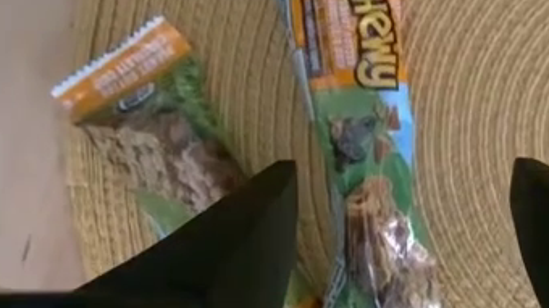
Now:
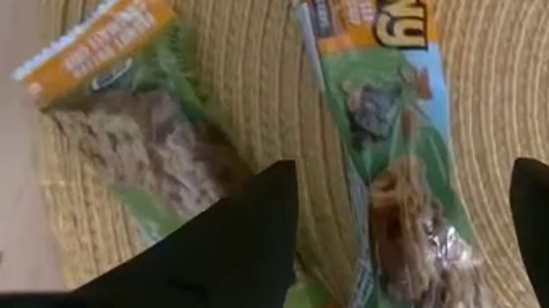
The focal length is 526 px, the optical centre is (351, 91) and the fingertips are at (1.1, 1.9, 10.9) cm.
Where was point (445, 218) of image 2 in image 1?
[406, 226]
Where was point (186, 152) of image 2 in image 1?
[198, 165]
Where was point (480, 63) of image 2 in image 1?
[442, 100]
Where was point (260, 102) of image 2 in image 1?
[259, 124]
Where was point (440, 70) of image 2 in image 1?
[408, 105]
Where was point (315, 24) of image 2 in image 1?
[308, 67]
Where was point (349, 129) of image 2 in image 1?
[332, 153]
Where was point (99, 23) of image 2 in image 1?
[126, 52]
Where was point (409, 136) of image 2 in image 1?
[379, 160]
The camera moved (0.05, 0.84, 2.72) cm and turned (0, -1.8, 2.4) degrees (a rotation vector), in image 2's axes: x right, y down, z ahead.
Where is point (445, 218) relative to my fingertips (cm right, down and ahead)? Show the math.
Same point in image 1: (406, 226)
Lens distortion: small
Without the rotation = (406, 226) rotated by (0, 1.8, -2.4) degrees = (428, 224)
Shift in x = 428 - 445 = -17 px
Pixels from centre = 428 - 351 = 77 px
Depth = (focal length * move right - pixels from centre * move ahead) / shift = (526 * 0.05 - 77 * 2.72) / (-17) = (26.3 - 209.44) / (-17) = -183.14 / (-17) = 10.8 cm
Right of the camera = (x - centre x) * depth / focal length = (445 - 351) * 10.8 / 526 = 1.9 cm
Down from the camera = (y - centre y) * depth / focal length = (218 - 91) * 10.8 / 526 = 2.6 cm
From the fingertips = (right, down, depth) - fingertips = (1.9, 2.6, 10.8) - (1.1, 1.9, 10.9) = (0.8, 0.7, -0.1) cm
Is that point where the fingertips would close? yes
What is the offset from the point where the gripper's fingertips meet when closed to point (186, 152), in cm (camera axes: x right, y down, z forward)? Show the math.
Same point in image 1: (198, 165)
Lens distortion: small
Without the rotation = (198, 165) rotated by (0, 1.8, -2.4) degrees = (219, 170)
Shift in x = 219 - 186 = 33 px
Pixels from centre = 219 - 351 = -132 px
Depth = (focal length * move right - pixels from centre * move ahead) / shift = (526 * 0.05 - (-132) * 2.72) / 33 = (26.3 - (-359.04)) / 33 = 385.34 / 33 = 11.7 cm
Right of the camera = (x - centre x) * depth / focal length = (186 - 351) * 11.7 / 526 = -3.7 cm
Down from the camera = (y - centre y) * depth / focal length = (152 - 91) * 11.7 / 526 = 1.4 cm
From the fingertips = (right, down, depth) - fingertips = (-3.7, 1.4, 11.7) - (1.1, 1.9, 10.9) = (-4.8, -0.5, 0.8) cm
Is that point where the fingertips would close? maybe
